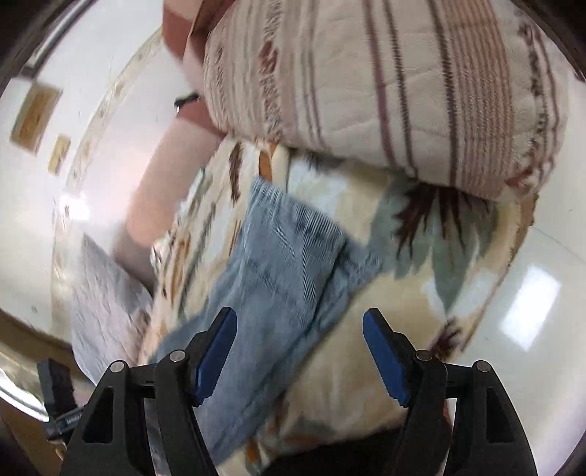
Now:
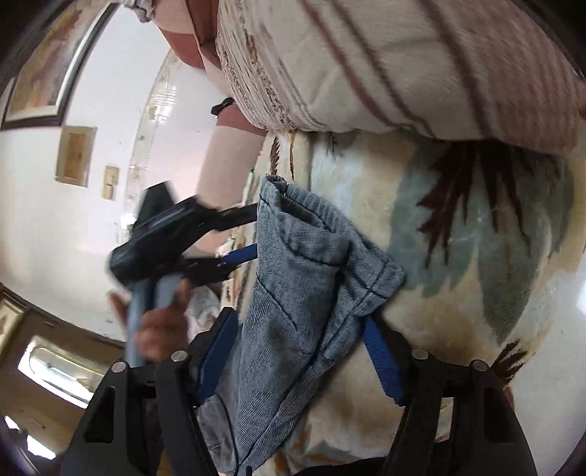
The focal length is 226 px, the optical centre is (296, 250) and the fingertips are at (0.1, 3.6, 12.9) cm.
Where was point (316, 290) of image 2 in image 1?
[318, 269]
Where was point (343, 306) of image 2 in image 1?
[338, 284]
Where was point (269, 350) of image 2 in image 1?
[259, 331]
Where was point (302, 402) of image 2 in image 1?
[285, 381]
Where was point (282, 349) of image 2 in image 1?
[275, 326]
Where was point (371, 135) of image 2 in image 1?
[358, 163]
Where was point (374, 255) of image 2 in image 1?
[362, 248]
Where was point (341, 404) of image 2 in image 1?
[320, 377]
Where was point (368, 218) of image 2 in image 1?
[352, 222]
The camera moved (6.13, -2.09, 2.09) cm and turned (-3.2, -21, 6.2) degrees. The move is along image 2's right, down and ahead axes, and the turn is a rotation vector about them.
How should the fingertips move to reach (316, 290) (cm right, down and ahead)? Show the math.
Same point in image 1: (318, 269)
Lens distortion: small
With the camera's turn undone = (318, 269) rotated by (3.2, 21, -6.2) degrees = (410, 250)
Shift in x = 410 − 316 = 94 px
Pixels from centre = 410 − 296 = 114 px
Depth = (focal length × move right − pixels from centre × move ahead) / shift = (226 × 6.13 − 114 × 2.09) / 94 = (1385.38 − 238.26) / 94 = 1147.12 / 94 = 12.2 cm
Right of the camera = (x − centre x) × depth / focal length = (316 − 296) × 12.2 / 226 = 1.1 cm
Down from the camera = (y − centre y) × depth / focal length = (290 − 250) × 12.2 / 226 = 2.2 cm
From the fingertips = (right, down, depth) − fingertips = (1.1, 2.2, 12.2) − (0.1, 3.6, 12.9) = (1.0, -1.4, -0.7) cm
Between the fingers? maybe
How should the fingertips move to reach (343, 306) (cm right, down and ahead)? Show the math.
Same point in image 1: (338, 284)
Lens distortion: small
With the camera's turn undone = (338, 284) rotated by (3.2, 21, -6.2) degrees = (437, 265)
Shift in x = 437 − 343 = 94 px
Pixels from centre = 437 − 296 = 141 px
Depth = (focal length × move right − pixels from centre × move ahead) / shift = (226 × 6.13 − 141 × 2.09) / 94 = (1385.38 − 294.69) / 94 = 1090.69 / 94 = 11.6 cm
Right of the camera = (x − centre x) × depth / focal length = (343 − 296) × 11.6 / 226 = 2.4 cm
Down from the camera = (y − centre y) × depth / focal length = (306 − 250) × 11.6 / 226 = 2.9 cm
From the fingertips = (right, down, depth) − fingertips = (2.4, 2.9, 11.6) − (0.1, 3.6, 12.9) = (2.3, -0.7, -1.3) cm
Between the fingers? maybe
